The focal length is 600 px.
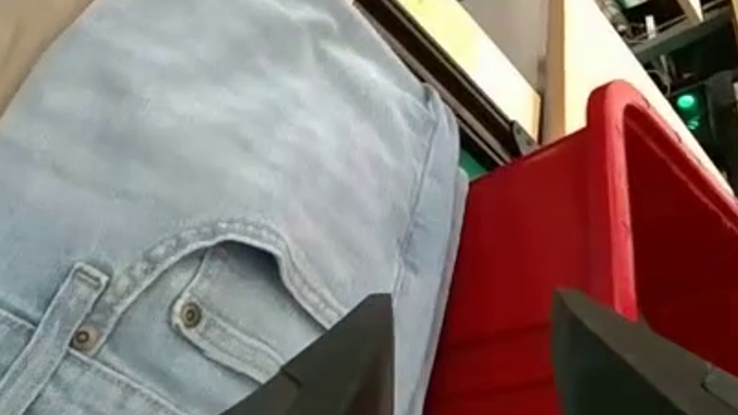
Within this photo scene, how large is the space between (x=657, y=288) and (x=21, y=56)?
508 millimetres

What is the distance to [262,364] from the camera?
247 millimetres

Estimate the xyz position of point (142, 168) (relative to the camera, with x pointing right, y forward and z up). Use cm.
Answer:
(-9.1, 24.8, 1.5)

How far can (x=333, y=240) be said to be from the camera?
0.284 meters

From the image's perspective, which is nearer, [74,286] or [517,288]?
[74,286]

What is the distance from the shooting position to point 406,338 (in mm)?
293

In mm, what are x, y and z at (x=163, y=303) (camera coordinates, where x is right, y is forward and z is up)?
(-79, 234, -37)

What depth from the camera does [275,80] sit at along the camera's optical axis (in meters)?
0.308

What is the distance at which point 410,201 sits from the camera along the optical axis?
13.01 inches

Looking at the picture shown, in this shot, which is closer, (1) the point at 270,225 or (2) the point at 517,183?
(1) the point at 270,225

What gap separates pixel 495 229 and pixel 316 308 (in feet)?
0.507

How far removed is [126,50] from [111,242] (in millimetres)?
88

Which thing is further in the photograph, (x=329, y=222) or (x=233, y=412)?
(x=329, y=222)

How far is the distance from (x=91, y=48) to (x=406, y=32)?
1.142 ft

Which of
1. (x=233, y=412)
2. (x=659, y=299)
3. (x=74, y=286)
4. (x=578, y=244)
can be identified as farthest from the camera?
(x=659, y=299)

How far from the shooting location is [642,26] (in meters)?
3.170

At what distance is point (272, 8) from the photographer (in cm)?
32.0

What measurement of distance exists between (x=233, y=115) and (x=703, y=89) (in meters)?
3.094

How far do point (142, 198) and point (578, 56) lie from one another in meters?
0.699

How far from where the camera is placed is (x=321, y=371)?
72 mm

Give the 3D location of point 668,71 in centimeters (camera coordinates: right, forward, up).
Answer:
(152.2, 295.7, 69.2)

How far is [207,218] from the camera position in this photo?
25.0cm

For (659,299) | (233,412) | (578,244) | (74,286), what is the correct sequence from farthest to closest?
(659,299) → (578,244) → (74,286) → (233,412)
